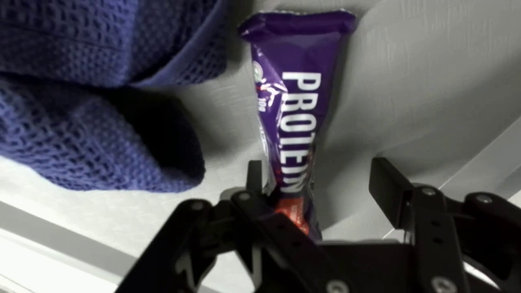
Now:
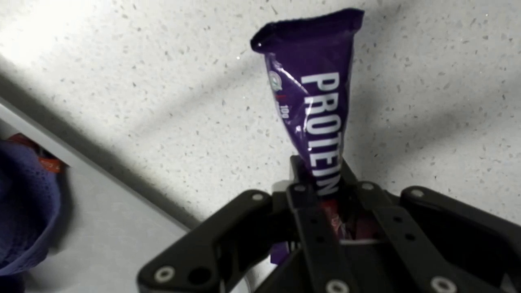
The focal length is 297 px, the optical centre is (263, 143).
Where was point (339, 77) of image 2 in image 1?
moved
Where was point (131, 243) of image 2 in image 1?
[365, 12]
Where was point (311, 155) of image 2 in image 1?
moved
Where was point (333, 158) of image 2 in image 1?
moved
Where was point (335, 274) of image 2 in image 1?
on the gripper
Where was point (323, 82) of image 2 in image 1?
moved
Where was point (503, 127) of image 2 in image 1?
out of view
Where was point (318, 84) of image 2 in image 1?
moved
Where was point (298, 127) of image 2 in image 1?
moved
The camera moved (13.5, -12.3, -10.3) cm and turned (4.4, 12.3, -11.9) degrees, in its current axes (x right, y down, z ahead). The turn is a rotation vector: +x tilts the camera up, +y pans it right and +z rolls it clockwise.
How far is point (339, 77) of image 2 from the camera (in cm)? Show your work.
Same point in image 1: it moved, so can't triangulate
Depth: about 11.4 cm
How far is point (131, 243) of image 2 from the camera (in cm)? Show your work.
Same point in image 1: (365, 12)
Lens distortion: small
Corrected for the turn = (365, 12) rotated by (-4.4, -12.3, 11.9) degrees = (316, 60)
Parallax in x = 316 - 131 = 185 px
Pixels from centre = 316 - 263 = 53 px
Depth = (focal length * move right - pixels from centre * move ahead) / parallax = (297 * 13.5 - 53 * (-10.3)) / 185 = (4009.5 - (-545.9)) / 185 = 4555.4 / 185 = 24.6 cm
